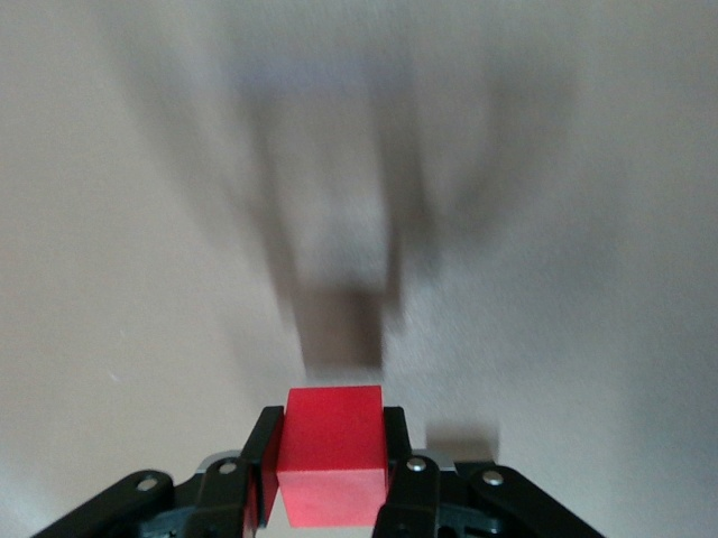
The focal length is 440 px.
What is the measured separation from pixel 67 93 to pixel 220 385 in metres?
0.129

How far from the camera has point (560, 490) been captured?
8.69 inches

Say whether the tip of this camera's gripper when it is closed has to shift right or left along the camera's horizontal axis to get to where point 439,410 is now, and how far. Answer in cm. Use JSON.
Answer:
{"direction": "right", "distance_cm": 4.6}

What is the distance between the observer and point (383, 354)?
185mm

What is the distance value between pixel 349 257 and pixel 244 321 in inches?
2.14

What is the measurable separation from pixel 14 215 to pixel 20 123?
37 millimetres

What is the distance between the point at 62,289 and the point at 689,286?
0.248 metres

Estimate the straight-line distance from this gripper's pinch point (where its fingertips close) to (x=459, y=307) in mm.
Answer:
67

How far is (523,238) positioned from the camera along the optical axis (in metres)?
0.156

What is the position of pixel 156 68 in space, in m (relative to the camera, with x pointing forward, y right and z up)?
(0.135, -0.064, 0.063)

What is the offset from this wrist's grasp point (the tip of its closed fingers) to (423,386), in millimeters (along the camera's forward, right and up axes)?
(29, 38, 8)

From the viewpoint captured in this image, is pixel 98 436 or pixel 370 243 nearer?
pixel 370 243

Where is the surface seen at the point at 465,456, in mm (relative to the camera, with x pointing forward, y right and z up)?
(213, 51, -92)

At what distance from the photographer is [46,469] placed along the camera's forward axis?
0.773 ft

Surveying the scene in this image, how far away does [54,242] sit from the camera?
0.549 ft

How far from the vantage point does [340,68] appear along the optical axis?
0.433ft

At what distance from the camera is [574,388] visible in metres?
0.188

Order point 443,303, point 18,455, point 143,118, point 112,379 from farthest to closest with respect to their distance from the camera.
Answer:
point 18,455 > point 112,379 > point 443,303 > point 143,118

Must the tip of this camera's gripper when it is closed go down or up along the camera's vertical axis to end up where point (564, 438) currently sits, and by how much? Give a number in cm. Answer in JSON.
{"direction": "down", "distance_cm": 2.0}

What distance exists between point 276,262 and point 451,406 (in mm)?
103

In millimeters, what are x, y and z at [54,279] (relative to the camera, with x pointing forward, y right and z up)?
(176, -126, -4)

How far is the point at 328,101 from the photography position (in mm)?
137

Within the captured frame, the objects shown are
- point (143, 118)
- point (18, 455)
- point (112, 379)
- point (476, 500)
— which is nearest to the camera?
point (476, 500)

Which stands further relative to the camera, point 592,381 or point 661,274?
point 592,381

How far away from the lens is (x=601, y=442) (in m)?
0.203

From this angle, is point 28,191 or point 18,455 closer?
point 28,191
